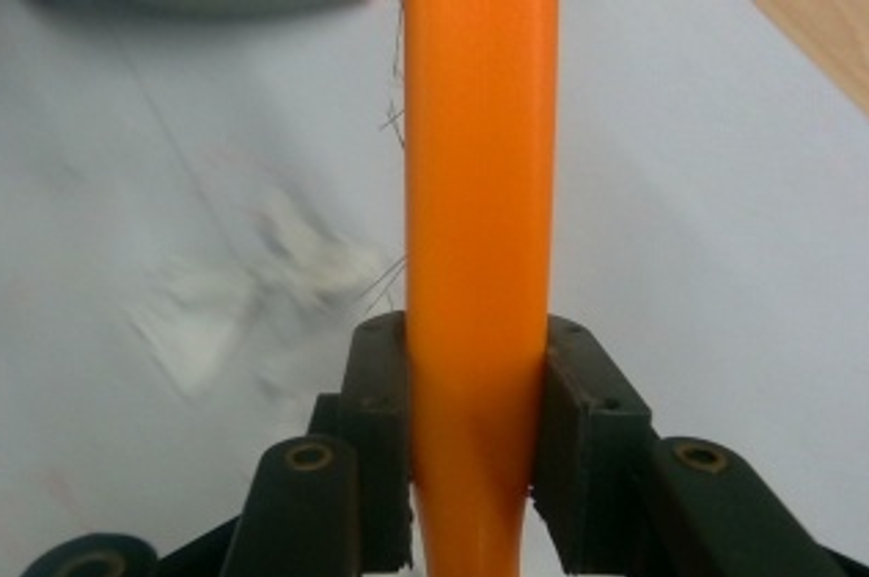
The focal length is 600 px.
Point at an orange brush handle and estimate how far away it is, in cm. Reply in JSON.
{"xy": [482, 42], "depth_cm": 7.9}
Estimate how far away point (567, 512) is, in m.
0.079
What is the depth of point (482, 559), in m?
0.094
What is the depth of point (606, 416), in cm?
7.4
